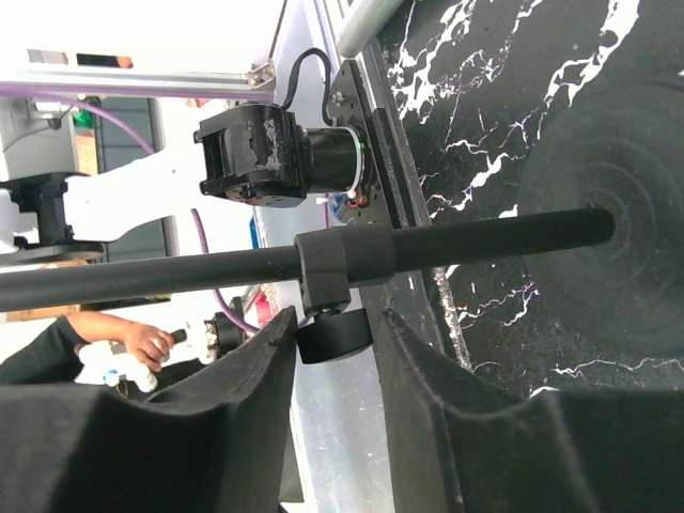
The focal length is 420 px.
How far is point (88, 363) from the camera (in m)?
1.03
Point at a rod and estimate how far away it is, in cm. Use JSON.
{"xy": [435, 246], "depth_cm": 14.8}
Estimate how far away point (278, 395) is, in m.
0.11
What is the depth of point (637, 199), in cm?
18.5
